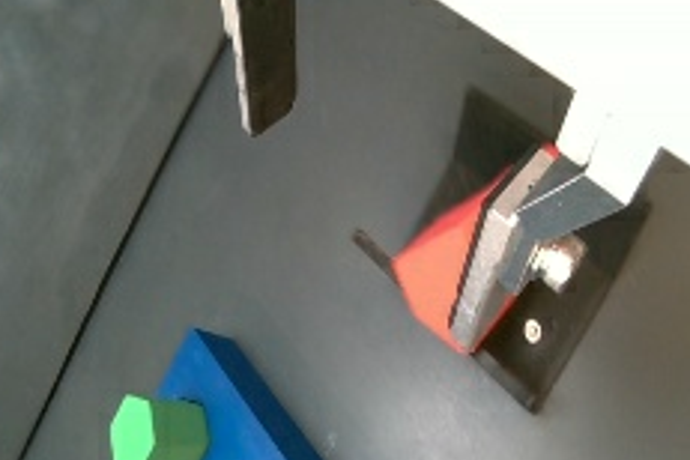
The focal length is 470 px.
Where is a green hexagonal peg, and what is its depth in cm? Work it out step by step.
Position in the image: (150, 437)
Edge pixels: (112, 436), (207, 436)
Span in the image = 207 - 112 = 95 px
Actual span ~ 6.2 cm
Depth = focal length * actual span / span in the image = 470 * 6.2 / 95 = 30.7 cm
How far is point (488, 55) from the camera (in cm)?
33.7
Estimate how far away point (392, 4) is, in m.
0.380
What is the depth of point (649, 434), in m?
0.261
